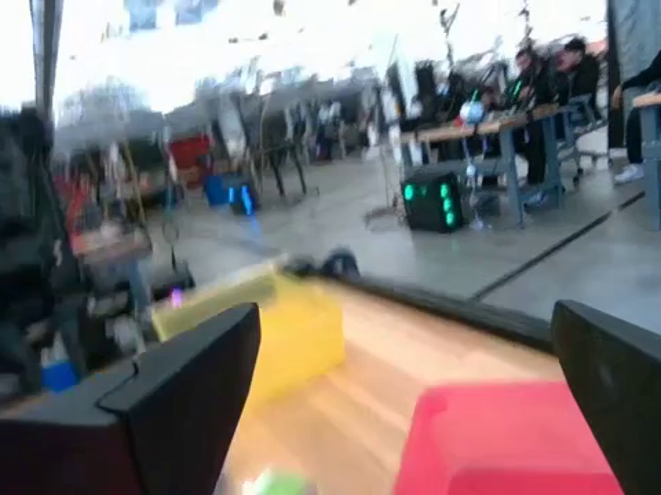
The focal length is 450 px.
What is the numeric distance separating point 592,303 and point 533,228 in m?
1.279

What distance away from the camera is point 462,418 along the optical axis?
31.5cm

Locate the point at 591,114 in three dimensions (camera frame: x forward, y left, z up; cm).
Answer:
(417.6, -257.3, 131.2)

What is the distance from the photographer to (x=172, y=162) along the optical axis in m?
5.273

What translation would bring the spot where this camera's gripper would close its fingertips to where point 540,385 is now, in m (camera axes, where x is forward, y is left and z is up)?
(0.177, -0.119, -0.074)

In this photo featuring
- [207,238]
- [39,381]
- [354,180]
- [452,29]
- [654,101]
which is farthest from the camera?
[354,180]

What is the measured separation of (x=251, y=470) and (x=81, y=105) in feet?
17.789

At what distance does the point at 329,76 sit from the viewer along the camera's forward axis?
5.295 metres

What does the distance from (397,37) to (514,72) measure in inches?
56.56

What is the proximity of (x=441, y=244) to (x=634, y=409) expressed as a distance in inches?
135.70

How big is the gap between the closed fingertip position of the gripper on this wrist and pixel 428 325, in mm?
455

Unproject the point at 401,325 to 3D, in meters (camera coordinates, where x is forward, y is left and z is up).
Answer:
(0.565, -0.091, -0.099)

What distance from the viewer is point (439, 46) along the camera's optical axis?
14.327 feet

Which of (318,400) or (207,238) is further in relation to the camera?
(207,238)

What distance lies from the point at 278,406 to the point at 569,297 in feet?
6.897

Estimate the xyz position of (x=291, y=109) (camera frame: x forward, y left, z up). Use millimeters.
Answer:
(5367, 454, 1644)

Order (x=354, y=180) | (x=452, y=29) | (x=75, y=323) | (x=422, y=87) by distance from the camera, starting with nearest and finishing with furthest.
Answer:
(x=75, y=323)
(x=422, y=87)
(x=452, y=29)
(x=354, y=180)

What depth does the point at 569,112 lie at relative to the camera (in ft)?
12.208

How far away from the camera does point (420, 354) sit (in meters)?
0.489

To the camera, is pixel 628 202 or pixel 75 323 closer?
pixel 75 323

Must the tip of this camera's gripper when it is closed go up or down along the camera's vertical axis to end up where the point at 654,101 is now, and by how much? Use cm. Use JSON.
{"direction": "up", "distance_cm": 86.6}

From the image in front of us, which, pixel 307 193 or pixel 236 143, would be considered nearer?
pixel 236 143

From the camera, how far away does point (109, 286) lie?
49.5 cm

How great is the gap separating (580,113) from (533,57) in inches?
35.73

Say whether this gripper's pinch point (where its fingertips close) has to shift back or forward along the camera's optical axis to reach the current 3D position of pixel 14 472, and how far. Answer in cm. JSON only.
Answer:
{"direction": "back", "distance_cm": 6.3}

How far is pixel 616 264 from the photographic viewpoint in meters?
2.355

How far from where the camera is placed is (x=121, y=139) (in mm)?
5082
